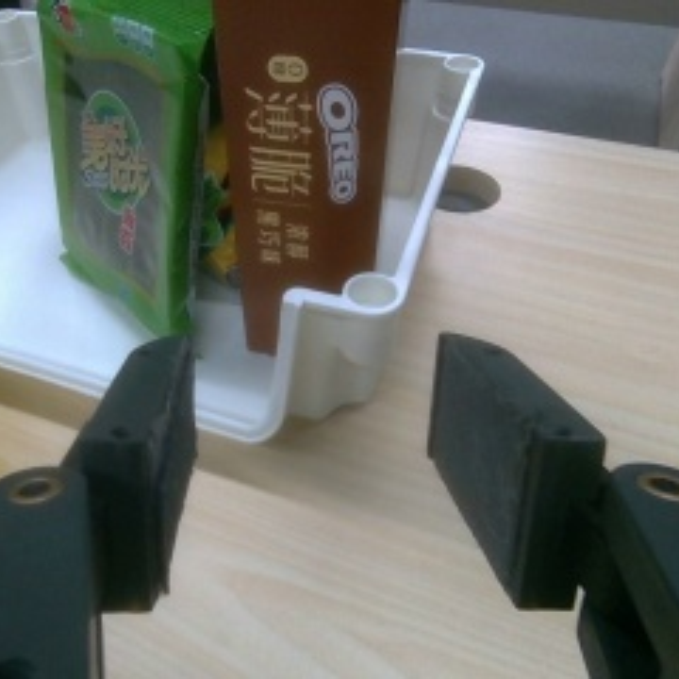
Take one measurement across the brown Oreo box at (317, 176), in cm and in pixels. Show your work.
Physical size ≈ 5.2 cm
Edges: (230, 176), (383, 176)
Apparent size = 383 - 230 = 153 px
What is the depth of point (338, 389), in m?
0.237
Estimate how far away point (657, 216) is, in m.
0.334
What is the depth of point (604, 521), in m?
0.070
